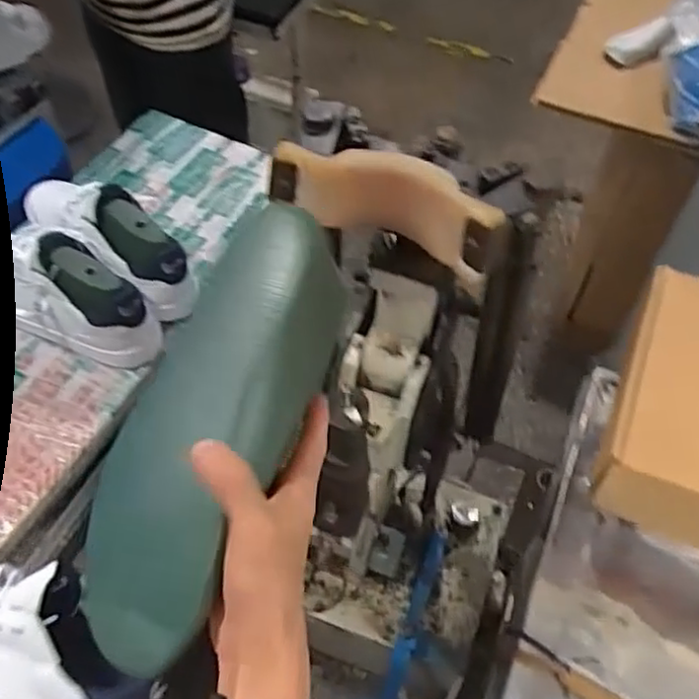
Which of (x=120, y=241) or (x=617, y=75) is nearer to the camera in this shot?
(x=120, y=241)

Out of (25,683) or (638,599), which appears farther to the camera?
(638,599)

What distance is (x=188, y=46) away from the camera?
133.7 centimetres

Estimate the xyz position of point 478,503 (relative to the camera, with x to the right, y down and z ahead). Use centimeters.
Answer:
(23.7, 28.2, 128.7)

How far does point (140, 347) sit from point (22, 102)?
0.472m

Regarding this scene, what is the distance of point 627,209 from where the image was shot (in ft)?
5.199

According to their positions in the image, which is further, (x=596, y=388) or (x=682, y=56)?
(x=682, y=56)

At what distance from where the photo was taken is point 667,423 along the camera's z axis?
2.192 ft

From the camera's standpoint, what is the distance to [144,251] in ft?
2.804

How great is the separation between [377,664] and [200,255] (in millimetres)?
858

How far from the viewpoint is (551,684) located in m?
0.689

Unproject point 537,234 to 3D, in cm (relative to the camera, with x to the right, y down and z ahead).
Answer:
(15.7, -9.6, 58.6)

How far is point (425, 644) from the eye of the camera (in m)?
1.152

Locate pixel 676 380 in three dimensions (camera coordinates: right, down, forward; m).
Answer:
(0.317, 0.030, 0.679)

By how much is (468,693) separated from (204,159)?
3.220 ft

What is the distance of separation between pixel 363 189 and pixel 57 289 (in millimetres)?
436

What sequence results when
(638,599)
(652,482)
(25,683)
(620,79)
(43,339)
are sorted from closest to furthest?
(25,683) → (652,482) → (638,599) → (43,339) → (620,79)

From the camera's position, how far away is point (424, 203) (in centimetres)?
56.0

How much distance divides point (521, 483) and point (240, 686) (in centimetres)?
133.2

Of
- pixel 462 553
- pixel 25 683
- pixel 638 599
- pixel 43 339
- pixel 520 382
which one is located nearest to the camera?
pixel 25 683

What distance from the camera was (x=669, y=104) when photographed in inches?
51.39

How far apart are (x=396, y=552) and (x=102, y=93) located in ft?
5.007

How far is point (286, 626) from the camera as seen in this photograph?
1.240 ft
